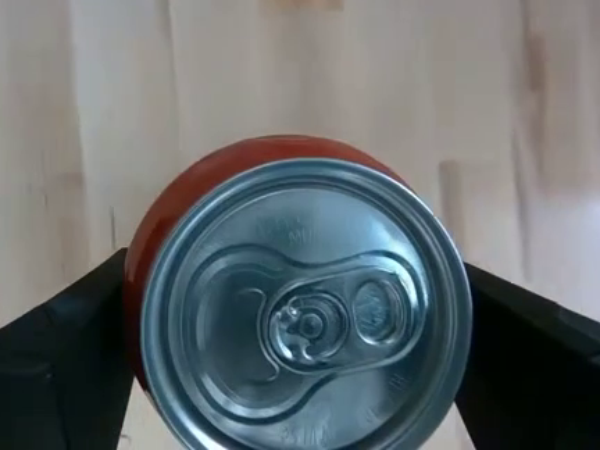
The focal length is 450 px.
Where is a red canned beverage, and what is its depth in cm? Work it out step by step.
Pixel: (297, 304)
Edge pixels: (124, 292), (468, 292)
Apparent span = 468 - 124 = 344 px
Real span ≈ 6.0 cm
Distance from the camera = focal length * real span / apparent span = 450 * 6.0 / 344 = 7.8 cm
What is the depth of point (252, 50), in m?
0.22
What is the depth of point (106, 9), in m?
0.21
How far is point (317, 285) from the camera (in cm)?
7.5
